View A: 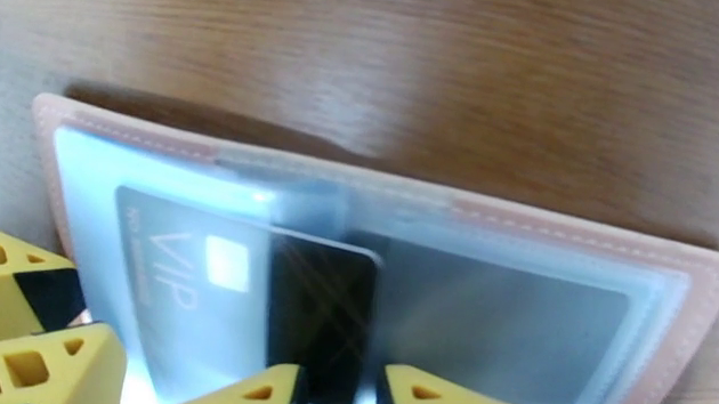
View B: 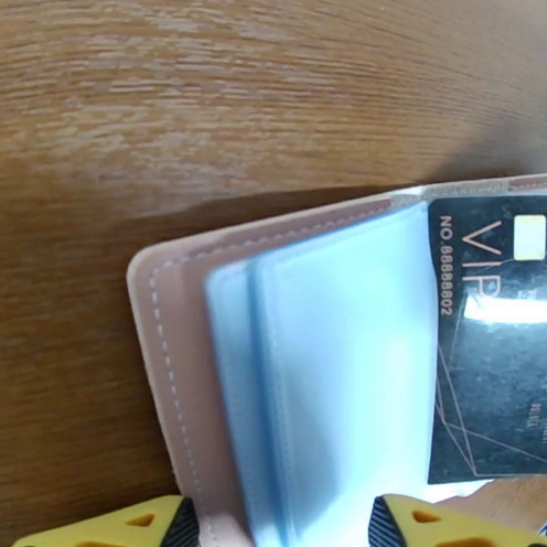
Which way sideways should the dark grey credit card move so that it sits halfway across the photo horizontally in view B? left
